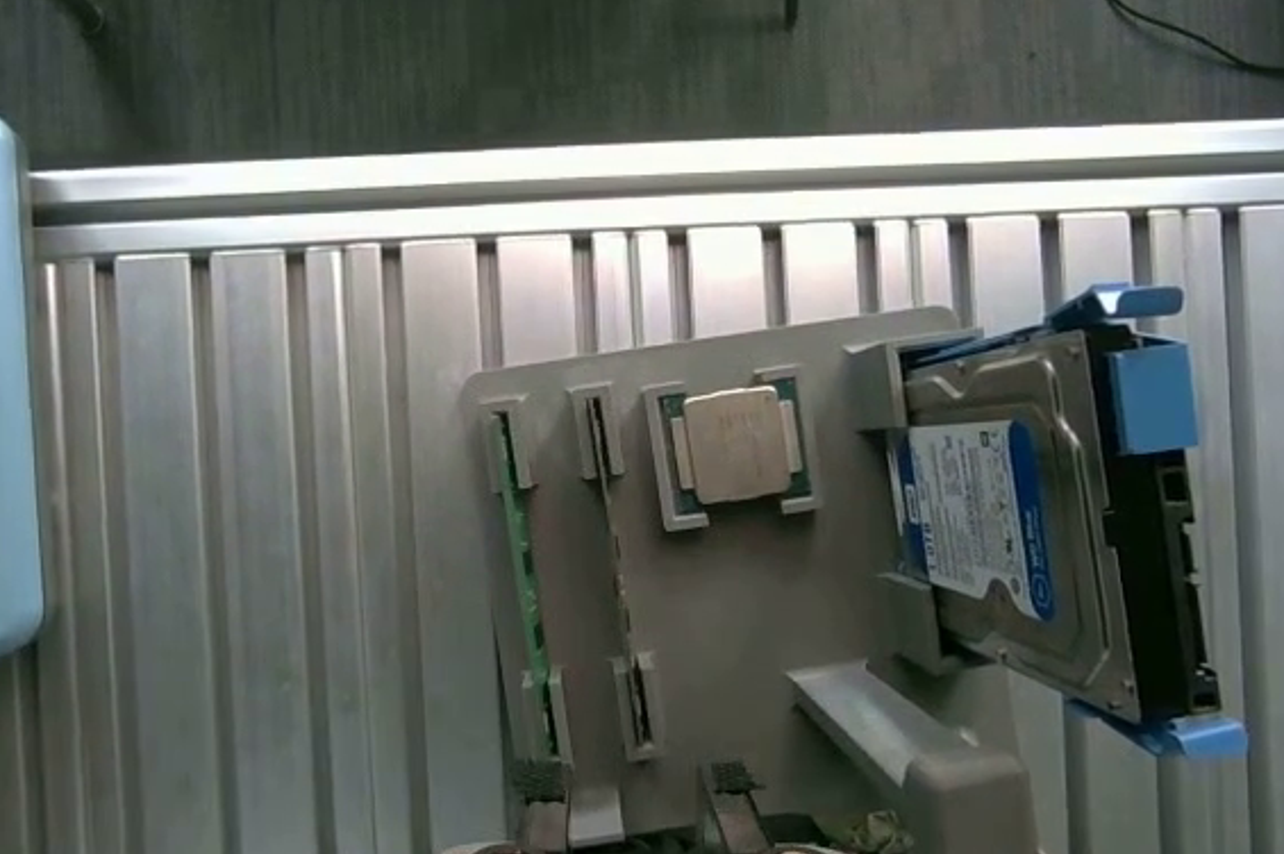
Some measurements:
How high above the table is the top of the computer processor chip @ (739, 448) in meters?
0.020
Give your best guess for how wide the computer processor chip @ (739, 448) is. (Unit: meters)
0.039
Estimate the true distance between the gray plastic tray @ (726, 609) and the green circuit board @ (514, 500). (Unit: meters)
0.099
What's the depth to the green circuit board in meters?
0.345
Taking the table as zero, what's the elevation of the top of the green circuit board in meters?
0.028
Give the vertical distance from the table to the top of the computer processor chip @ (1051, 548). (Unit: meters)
0.155
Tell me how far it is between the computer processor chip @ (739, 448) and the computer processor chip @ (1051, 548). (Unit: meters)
0.129
